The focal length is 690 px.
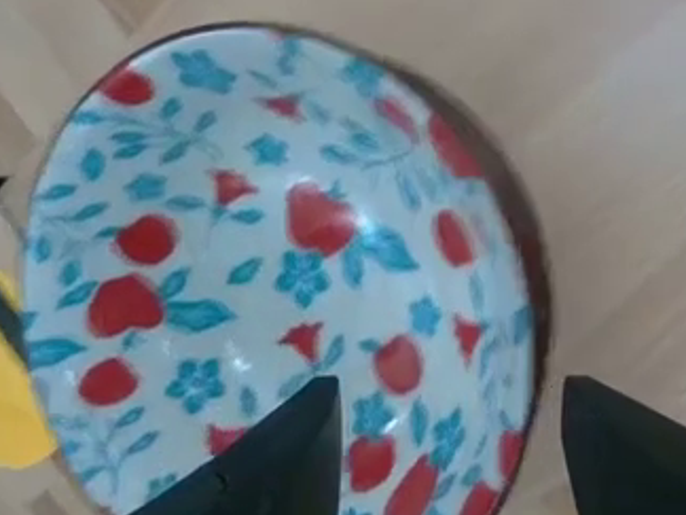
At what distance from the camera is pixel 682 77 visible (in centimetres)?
17.8

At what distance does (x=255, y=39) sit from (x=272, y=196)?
0.055m

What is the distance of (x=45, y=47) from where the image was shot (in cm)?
41.5

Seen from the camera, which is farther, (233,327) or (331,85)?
(233,327)

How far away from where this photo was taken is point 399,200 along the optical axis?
16.0cm

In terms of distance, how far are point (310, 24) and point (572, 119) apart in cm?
8.3

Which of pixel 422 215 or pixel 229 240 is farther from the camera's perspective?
pixel 229 240

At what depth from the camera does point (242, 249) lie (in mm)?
183

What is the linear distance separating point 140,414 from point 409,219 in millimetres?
83

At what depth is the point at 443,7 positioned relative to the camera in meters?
0.197

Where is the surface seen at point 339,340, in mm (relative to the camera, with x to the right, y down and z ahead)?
(-1, 21, 178)

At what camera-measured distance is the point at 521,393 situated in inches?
4.47

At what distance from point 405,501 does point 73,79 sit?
35.1 centimetres

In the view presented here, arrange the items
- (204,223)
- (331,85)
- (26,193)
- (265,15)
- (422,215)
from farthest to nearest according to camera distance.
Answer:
(26,193) > (265,15) > (204,223) > (422,215) > (331,85)

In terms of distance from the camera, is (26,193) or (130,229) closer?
(130,229)

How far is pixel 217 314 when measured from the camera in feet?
0.610

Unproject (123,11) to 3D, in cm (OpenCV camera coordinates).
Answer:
(-12.2, -13.7, 39.5)

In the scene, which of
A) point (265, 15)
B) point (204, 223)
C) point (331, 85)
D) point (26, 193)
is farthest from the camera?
point (26, 193)

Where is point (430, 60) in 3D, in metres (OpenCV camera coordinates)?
(0.026, -0.057, 0.200)

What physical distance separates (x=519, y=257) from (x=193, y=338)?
0.103 metres

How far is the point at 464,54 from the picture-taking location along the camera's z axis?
7.74 inches

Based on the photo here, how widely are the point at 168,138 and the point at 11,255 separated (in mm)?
109

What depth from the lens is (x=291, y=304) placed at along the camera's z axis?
0.599ft
